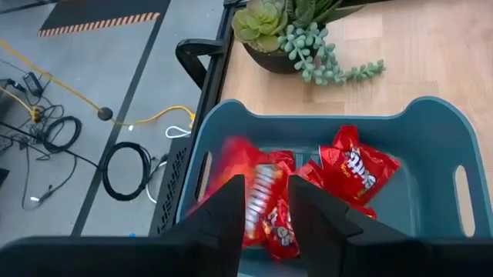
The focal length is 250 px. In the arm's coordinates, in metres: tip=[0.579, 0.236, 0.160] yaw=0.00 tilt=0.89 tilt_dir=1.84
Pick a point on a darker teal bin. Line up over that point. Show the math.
Darker teal bin: pixel (427, 135)
Spot straight below the gripper: (310, 234)
Gap right in the picture ≈ 0.103 m
Gap up in the picture ≈ 0.060 m
Picture right, in the arm's axes = (cos(yaw), sin(yaw)) = (cos(0.00), sin(0.00)) = (1.000, 0.000)
Picture up, in the arm's axes = (-sin(yaw), cos(yaw)) = (0.000, 1.000)
Move = gap right * picture right + gap up * picture up = 0.103 * (1.000, 0.000) + 0.060 * (0.000, 1.000) = (0.103, 0.060) m
Target = tip + move = (0.579, 0.236) + (0.103, 0.060) = (0.682, 0.296) m
Distance to move = sqrt(0.103^2 + 0.060^2) = 0.119 m
Lined up before moving (within 0.02 m)? 0.119 >= 0.02, so no
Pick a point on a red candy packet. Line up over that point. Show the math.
Red candy packet: pixel (360, 168)
Spot straight below the gripper: (310, 234)
Gap right in the picture ≈ 0.051 m
Gap up in the picture ≈ 0.045 m
Picture right, in the arm's axes = (cos(yaw), sin(yaw)) = (cos(0.00), sin(0.00)) = (1.000, 0.000)
Picture up, in the arm's axes = (-sin(yaw), cos(yaw)) = (0.000, 1.000)
Move = gap right * picture right + gap up * picture up = 0.051 * (1.000, 0.000) + 0.045 * (0.000, 1.000) = (0.051, 0.045) m
Target = tip + move = (0.579, 0.236) + (0.051, 0.045) = (0.630, 0.281) m
Distance to move = sqrt(0.051^2 + 0.045^2) = 0.068 m
Lined up before moving (within 0.02 m)? 0.068 >= 0.02, so no
